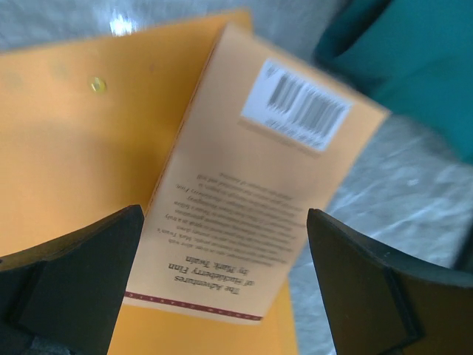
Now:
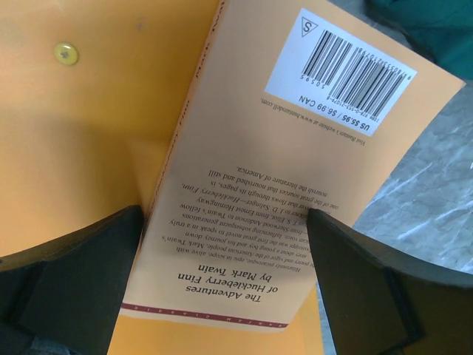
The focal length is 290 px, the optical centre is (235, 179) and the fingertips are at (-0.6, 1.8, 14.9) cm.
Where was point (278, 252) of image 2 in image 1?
[254, 248]
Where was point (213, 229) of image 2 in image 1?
[200, 224]
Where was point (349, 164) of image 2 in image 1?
[307, 174]
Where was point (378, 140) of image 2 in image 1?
[328, 155]
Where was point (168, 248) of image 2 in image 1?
[161, 240]
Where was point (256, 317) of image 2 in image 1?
[235, 309]
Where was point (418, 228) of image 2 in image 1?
[374, 236]
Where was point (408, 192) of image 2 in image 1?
[362, 204]
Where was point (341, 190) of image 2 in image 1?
[303, 195]
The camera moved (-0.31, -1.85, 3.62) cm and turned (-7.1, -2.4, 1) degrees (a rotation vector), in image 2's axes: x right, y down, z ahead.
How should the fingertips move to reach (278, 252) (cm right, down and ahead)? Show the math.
Same point in image 1: (254, 248)
Lens distortion: small
With the camera's turn undone = (254, 248) rotated by (7.1, 2.4, -1) degrees = (267, 211)
Parallax in y = 211 - 252 = -41 px
Pixels from centre = 211 - 179 = 32 px
Depth = (focal length * move down - pixels from centre * move ahead) / parallax = (290 * (-1.85) - 32 * 3.62) / (-41) = (-536.5 - 115.84) / (-41) = -652.34 / (-41) = 15.9 cm
Right of the camera = (x - centre x) * depth / focal length = (278 - 235) * 15.9 / 290 = 2.4 cm
Down from the camera = (y - centre y) * depth / focal length = (252 - 179) * 15.9 / 290 = 4.0 cm
Offset = (right, down, depth) - fingertips = (2.4, 4.0, 15.9) - (-0.6, 1.8, 14.9) = (3.0, 2.2, 1.0) cm
Between the fingers? no
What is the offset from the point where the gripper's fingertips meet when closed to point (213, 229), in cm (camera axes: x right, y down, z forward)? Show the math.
Same point in image 1: (200, 224)
Lens distortion: small
With the camera's turn undone = (200, 224) rotated by (7.1, 2.4, -1) degrees = (213, 188)
Parallax in y = 188 - 229 = -41 px
Pixels from centre = 188 - 179 = 9 px
Depth = (focal length * move down - pixels from centre * move ahead) / parallax = (290 * (-1.85) - 9 * 3.62) / (-41) = (-536.5 - 32.58) / (-41) = -569.08 / (-41) = 13.9 cm
Right of the camera = (x - centre x) * depth / focal length = (213 - 235) * 13.9 / 290 = -1.1 cm
Down from the camera = (y - centre y) * depth / focal length = (229 - 179) * 13.9 / 290 = 2.4 cm
Offset = (right, down, depth) - fingertips = (-1.1, 2.4, 13.9) - (-0.6, 1.8, 14.9) = (-0.5, 0.6, -1.0) cm
Between the fingers? yes
